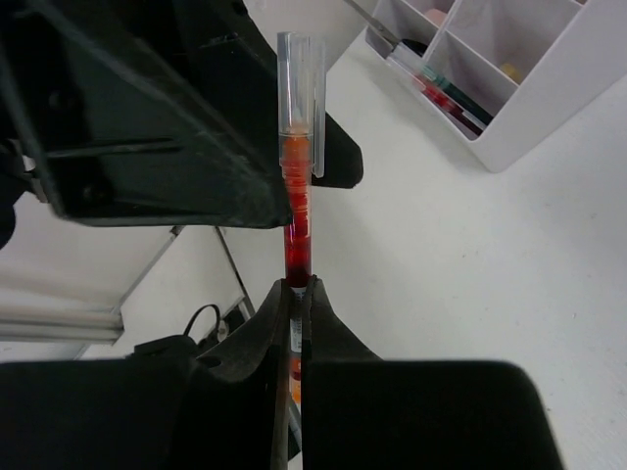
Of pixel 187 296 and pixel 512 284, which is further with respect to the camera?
pixel 187 296

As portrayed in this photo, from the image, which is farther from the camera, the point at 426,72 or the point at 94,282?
the point at 94,282

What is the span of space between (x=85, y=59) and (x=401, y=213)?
33.6cm

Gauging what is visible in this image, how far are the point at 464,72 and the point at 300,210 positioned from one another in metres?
0.295

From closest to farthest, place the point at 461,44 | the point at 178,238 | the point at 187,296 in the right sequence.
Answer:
1. the point at 461,44
2. the point at 187,296
3. the point at 178,238

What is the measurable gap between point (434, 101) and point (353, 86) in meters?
0.178

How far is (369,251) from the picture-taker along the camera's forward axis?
0.420 metres

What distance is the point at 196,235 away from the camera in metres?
0.619

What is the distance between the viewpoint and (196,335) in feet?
1.836

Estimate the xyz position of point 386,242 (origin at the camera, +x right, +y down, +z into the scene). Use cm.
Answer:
(7.5, 0.5, 41.0)

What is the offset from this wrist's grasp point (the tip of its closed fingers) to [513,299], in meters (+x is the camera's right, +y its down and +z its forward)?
(0.171, 0.032, 0.173)

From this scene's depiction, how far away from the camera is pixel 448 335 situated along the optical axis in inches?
13.69

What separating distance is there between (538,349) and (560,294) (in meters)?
0.047

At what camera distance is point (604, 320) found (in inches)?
11.08

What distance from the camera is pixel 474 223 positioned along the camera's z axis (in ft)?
1.172

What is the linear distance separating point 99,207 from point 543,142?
35.0 centimetres

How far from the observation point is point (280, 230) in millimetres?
512

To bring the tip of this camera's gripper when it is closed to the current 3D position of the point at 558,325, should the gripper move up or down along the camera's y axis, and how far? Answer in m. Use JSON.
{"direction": "down", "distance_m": 0.049}

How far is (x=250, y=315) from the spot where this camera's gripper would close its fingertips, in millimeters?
380

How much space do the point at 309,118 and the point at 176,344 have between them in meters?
0.337

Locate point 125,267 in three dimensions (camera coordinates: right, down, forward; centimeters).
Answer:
(-34.2, 5.4, 69.5)

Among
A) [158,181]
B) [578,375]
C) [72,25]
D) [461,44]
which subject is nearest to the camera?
[72,25]

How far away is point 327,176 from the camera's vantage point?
0.445 ft

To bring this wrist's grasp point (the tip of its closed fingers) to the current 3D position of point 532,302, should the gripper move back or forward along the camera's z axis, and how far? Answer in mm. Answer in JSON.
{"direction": "forward", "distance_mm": 164}

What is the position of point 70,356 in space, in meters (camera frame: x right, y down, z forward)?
(-0.457, 0.222, 0.713)

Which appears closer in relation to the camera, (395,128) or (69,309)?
(395,128)

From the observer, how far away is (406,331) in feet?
1.225
